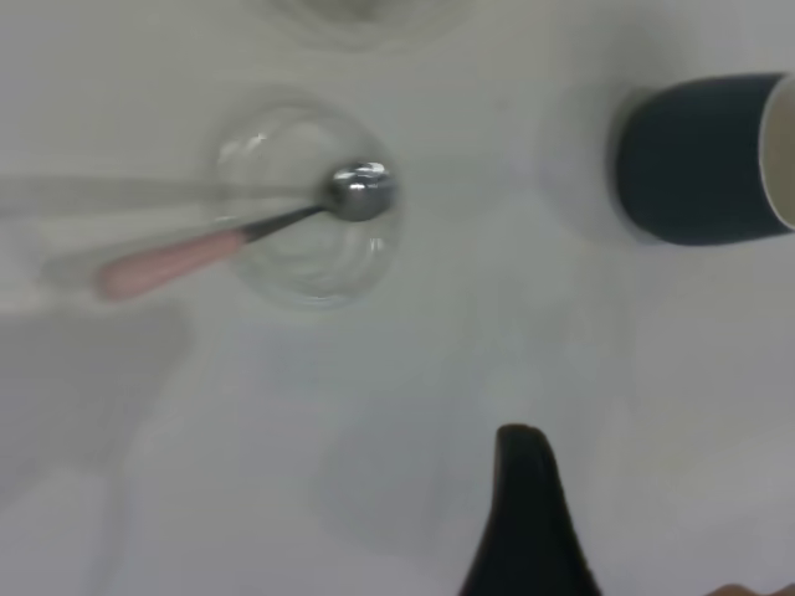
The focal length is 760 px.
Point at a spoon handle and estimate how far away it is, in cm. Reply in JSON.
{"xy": [131, 276], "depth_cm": 29.3}
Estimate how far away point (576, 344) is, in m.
0.433
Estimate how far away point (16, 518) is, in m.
0.276
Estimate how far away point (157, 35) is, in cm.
29.7
